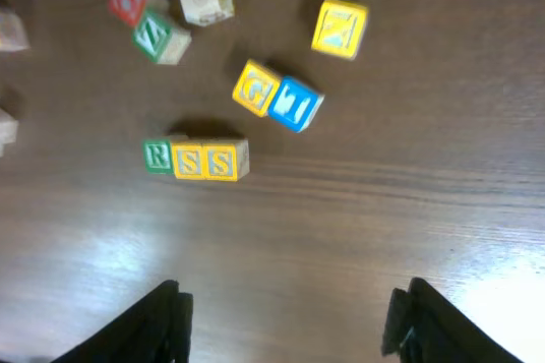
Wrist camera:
Of the yellow cube seen at column 344, row 15 and the green-faced cube seen at column 161, row 38, the one nearer the lens is the yellow cube.
